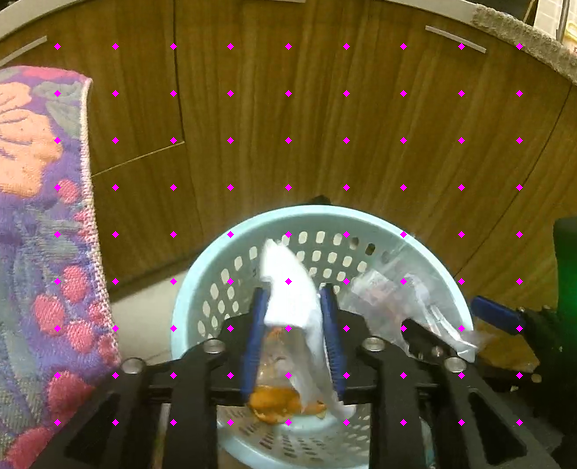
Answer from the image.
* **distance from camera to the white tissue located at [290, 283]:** 123 mm.
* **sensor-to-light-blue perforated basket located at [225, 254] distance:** 252 mm.
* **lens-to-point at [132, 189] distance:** 514 mm.
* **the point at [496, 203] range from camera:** 440 mm.
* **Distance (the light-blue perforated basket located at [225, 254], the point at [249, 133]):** 441 mm.
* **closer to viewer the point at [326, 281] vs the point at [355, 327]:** The point at [355, 327].
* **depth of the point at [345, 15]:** 483 mm.
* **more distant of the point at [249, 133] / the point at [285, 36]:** The point at [249, 133].
